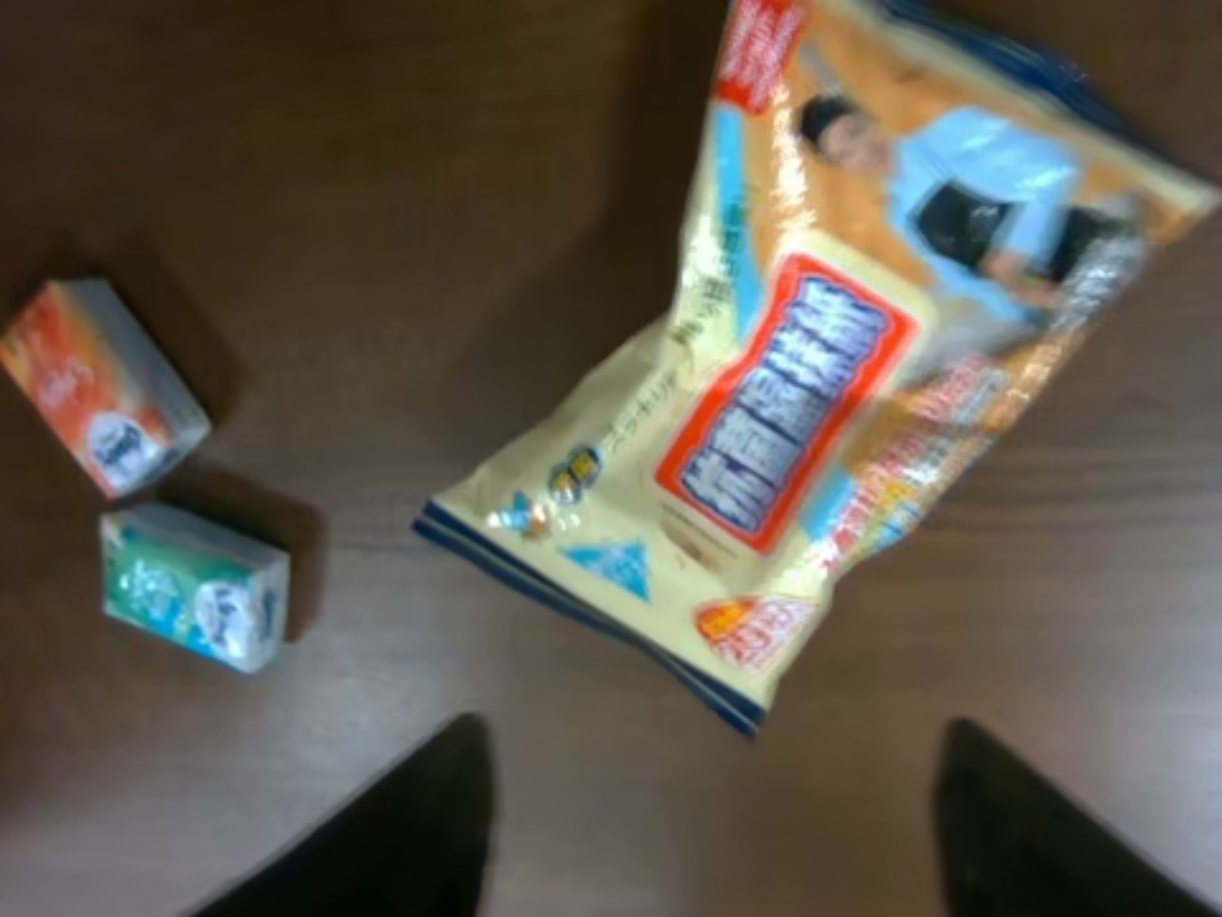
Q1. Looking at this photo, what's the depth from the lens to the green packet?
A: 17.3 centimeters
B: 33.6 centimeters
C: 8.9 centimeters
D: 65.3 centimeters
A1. B

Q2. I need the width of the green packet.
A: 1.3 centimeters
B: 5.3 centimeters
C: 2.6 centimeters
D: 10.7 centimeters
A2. B

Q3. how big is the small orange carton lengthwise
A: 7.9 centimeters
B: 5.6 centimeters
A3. A

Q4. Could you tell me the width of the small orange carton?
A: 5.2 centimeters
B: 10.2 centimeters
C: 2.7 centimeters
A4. A

